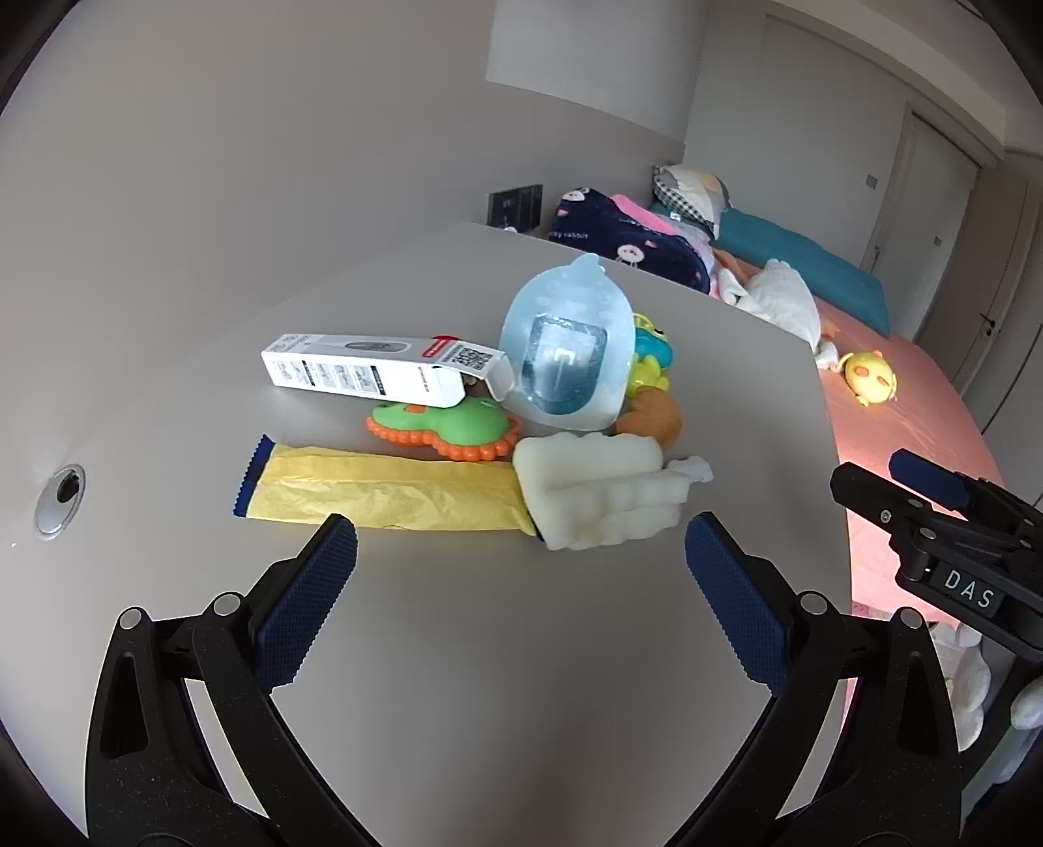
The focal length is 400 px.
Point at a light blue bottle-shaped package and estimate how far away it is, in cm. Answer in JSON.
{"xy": [566, 339], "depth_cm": 23.4}
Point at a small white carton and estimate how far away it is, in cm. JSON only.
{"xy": [422, 372], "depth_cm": 18.3}
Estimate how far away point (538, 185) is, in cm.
64.5
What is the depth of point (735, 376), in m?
0.31
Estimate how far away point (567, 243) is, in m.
0.66
